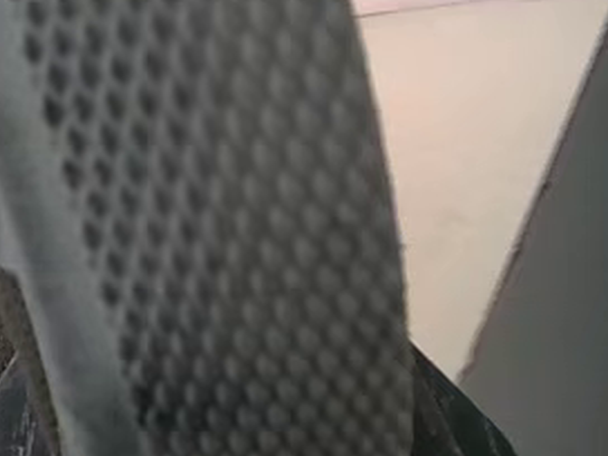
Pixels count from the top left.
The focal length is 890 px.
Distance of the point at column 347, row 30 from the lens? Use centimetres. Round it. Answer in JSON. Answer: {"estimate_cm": 6}
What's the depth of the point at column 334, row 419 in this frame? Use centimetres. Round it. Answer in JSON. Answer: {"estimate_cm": 7}
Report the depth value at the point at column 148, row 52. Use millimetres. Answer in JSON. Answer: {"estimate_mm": 60}
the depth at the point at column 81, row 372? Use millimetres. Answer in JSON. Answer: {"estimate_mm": 64}
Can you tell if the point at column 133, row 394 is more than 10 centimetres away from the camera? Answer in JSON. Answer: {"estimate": false}
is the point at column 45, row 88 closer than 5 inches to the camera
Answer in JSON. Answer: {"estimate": true}
